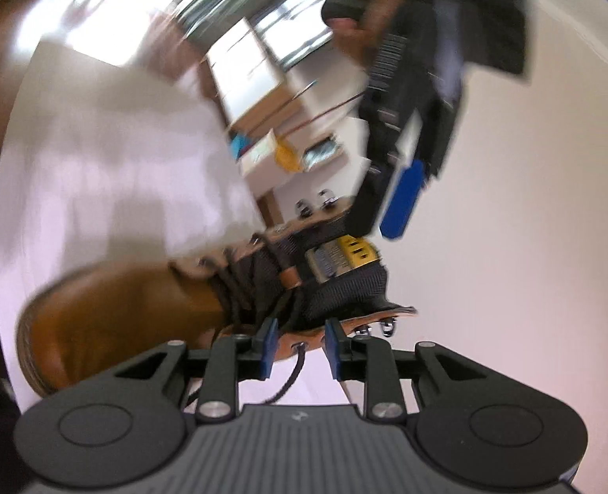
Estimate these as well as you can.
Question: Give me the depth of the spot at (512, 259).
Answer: 115.7 centimetres

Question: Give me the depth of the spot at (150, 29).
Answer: 178.5 centimetres

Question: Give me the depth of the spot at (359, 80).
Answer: 176.2 centimetres

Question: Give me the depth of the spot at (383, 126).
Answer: 12.3 centimetres

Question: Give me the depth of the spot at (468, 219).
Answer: 131.4 centimetres

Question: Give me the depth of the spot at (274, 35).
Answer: 217.3 centimetres

